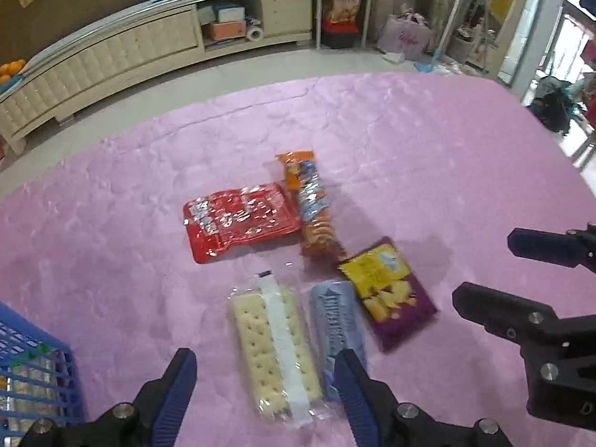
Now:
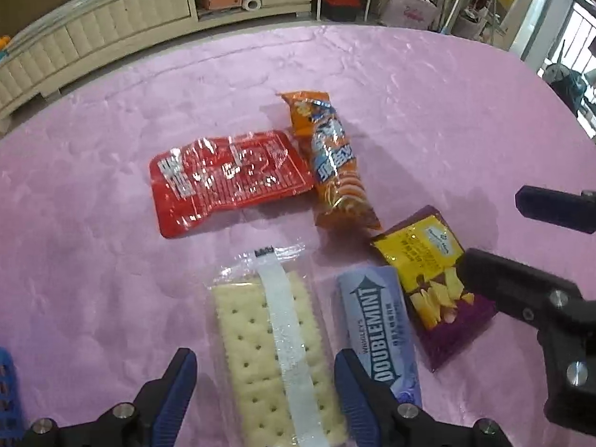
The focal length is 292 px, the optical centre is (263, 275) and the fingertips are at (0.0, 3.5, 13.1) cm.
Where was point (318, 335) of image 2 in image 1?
[300, 325]
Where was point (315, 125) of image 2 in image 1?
[301, 182]
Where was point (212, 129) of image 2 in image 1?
[227, 181]
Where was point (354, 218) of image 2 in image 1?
[325, 250]
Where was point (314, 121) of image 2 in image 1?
[300, 179]
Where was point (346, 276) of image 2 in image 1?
[316, 287]
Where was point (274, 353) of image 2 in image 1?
[271, 337]
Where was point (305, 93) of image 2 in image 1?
[295, 154]
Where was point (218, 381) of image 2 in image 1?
[234, 356]
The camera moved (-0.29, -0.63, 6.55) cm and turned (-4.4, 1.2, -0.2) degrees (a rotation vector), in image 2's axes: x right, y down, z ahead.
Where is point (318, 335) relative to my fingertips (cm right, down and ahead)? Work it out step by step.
Match in image 1: (300, 325)
Lens distortion: small
Corrected for the turn = (300, 325) rotated by (4.4, -1.2, 0.2) degrees = (293, 302)
Shift in y = 302 − 335 = -33 px
Pixels from centre = 302 − 275 = 27 px
Depth = (focal length × move down − pixels from centre × move ahead) ÷ shift = (292 × (-0.63) − 27 × 6.55) ÷ (-33) = (-183.96 − 176.85) ÷ (-33) = -360.81 ÷ (-33) = 10.9 cm
Right of the camera = (x − centre x) × depth ÷ focal length = (318 − 263) × 10.9 ÷ 292 = 2.1 cm
Down from the camera = (y − centre y) × depth ÷ focal length = (335 − 275) × 10.9 ÷ 292 = 2.2 cm
Offset = (right, down, depth) − fingertips = (2.1, 2.2, 10.9) − (0.0, 3.5, 13.1) = (2.1, -1.3, -2.2) cm
Is that point where the fingertips would close? maybe
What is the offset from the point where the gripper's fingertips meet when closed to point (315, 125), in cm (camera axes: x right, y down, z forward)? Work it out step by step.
Match in image 1: (301, 182)
Lens distortion: too large to triangulate
Depth by eye ≈ 13.6 cm
Right of the camera ≈ 2.7 cm
Down from the camera ≈ -7.9 cm
Offset = (right, down, depth) − fingertips = (2.7, -7.9, 13.6) − (0.0, 3.5, 13.1) = (2.7, -11.4, 0.5) cm
Is that point where the fingertips would close? no
